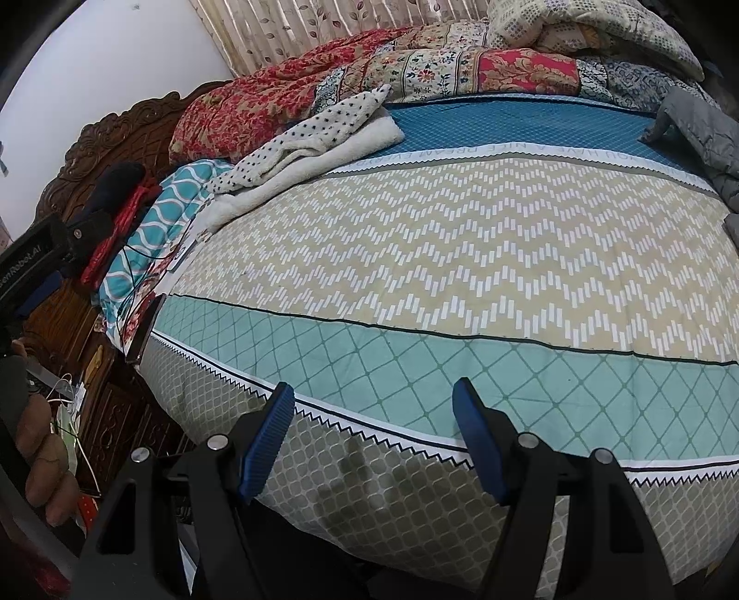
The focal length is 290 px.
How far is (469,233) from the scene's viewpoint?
0.269m

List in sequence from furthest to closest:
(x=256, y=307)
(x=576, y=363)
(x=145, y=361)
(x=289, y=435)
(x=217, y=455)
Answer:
(x=145, y=361)
(x=256, y=307)
(x=289, y=435)
(x=576, y=363)
(x=217, y=455)

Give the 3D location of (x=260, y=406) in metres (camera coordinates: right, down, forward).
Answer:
(-0.105, 0.087, 0.243)

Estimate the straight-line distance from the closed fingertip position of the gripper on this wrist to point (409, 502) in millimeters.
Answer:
95

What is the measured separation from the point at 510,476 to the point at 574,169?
1.257 ft

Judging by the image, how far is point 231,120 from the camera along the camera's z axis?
0.735 meters

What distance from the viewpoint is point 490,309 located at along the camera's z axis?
21.0cm

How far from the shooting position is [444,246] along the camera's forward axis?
27.5cm

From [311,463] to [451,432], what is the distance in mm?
109

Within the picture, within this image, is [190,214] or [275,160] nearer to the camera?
[275,160]

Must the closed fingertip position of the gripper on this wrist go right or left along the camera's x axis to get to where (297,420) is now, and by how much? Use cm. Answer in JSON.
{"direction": "left", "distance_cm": 6.4}

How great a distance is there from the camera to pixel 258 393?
9.84 inches

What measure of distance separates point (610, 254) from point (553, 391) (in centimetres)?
14.9

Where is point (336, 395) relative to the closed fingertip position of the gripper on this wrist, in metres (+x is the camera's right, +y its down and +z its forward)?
(-0.030, 0.029, 0.093)

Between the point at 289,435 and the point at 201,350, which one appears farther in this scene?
the point at 201,350

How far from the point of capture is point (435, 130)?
1.450 feet

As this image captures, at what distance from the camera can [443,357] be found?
0.682ft

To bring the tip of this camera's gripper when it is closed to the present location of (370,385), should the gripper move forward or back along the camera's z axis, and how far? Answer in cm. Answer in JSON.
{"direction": "forward", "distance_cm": 8.9}

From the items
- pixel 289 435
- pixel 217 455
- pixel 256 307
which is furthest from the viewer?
pixel 256 307

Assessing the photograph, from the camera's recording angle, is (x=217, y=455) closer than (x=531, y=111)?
Yes

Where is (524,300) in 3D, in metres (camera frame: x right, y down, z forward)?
(0.121, -0.011, 0.202)

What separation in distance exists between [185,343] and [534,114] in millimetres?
715

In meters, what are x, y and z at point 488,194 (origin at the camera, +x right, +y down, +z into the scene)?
(0.136, -0.140, 0.289)

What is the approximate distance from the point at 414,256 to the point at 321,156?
33.7cm

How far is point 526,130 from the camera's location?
1.141 feet

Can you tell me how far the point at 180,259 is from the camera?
1.768 feet

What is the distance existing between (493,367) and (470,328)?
3.7cm
